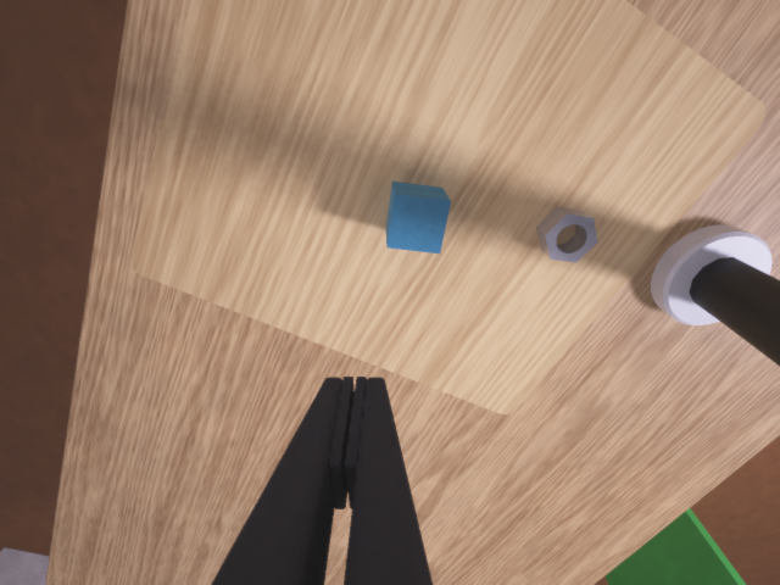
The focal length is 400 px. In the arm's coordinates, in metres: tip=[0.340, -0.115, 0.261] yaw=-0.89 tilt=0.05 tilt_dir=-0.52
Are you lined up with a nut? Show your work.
Nut: pixel (578, 240)
Going straight down, the gripper lands at: (370, 172)
Error right in the image ≈ 0.169 m
Error up in the image ≈ -0.056 m
Image right, in the arm's axes = (cos(yaw), sin(yaw)) = (cos(-0.89), sin(-0.89)) = (0.629, -0.777)
Image up, in the arm's axes = (-sin(yaw), cos(yaw)) = (0.777, 0.629)
Move = error right × image right + error up × image up = 0.169 × (0.629, -0.777) + (-0.056) × (0.777, 0.629) = (0.063, -0.167) m
Goal = tip + move = (0.340, -0.115) + (0.063, -0.167) = (0.403, -0.282) m
Length of the move = √(0.063² + (-0.167)²) = 0.178 m
Lined up (within 0.02 m)? 0.178 ≥ 0.02, so no
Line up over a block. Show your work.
Block: pixel (417, 217)
Going straight down, the gripper lands at: (370, 172)
Error right in the image ≈ 0.033 m
Error up in the image ≈ -0.024 m
Image right, in the arm's axes = (cos(yaw), sin(yaw)) = (cos(-0.89), sin(-0.89)) = (0.629, -0.777)
Image up, in the arm's axes = (-sin(yaw), cos(yaw)) = (0.777, 0.629)
Move = error right × image right + error up × image up = 0.033 × (0.629, -0.777) + (-0.024) × (0.777, 0.629) = (0.002, -0.041) m
Goal = tip + move = (0.340, -0.115) + (0.002, -0.041) = (0.342, -0.156) m
Length of the move = √(0.002² + (-0.041)²) = 0.041 m
Lined up already (within 0.02 m)? 0.041 ≥ 0.02, so no
